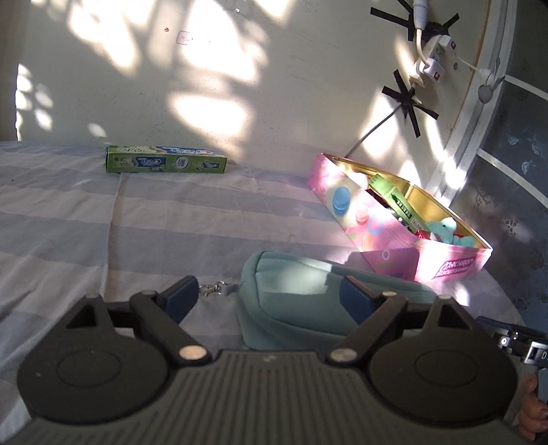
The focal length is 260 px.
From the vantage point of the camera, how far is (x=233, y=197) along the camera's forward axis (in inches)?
14.44

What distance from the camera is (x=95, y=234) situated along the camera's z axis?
0.695ft

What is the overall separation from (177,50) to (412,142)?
611 mm

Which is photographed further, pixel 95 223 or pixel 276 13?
pixel 276 13

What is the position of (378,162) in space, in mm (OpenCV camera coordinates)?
(285, -149, 602)

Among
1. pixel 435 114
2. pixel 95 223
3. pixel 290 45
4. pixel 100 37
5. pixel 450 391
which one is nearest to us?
pixel 450 391

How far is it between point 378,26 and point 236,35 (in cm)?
30.7

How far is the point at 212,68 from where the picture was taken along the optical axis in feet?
1.24

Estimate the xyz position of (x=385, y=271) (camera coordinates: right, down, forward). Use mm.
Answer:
(148, 64, 293)

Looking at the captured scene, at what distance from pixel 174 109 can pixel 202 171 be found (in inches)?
5.10

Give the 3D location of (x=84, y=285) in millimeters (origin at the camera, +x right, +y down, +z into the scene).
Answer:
(-149, 53, 163)

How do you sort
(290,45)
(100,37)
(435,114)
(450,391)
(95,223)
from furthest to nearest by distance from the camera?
(435,114) → (290,45) → (100,37) → (95,223) → (450,391)

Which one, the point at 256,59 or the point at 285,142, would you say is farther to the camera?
the point at 285,142

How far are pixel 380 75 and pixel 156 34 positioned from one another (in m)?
0.46

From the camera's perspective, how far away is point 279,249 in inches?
11.41

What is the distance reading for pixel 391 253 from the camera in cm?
28.6

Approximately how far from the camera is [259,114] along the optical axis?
1.496 feet

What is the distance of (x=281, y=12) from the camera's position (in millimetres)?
342

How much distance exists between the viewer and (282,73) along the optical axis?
1.370 ft

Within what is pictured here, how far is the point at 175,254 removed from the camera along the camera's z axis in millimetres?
232

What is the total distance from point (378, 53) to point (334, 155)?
0.26 metres

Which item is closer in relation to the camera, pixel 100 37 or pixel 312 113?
pixel 100 37

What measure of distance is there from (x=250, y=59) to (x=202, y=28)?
10.3 cm
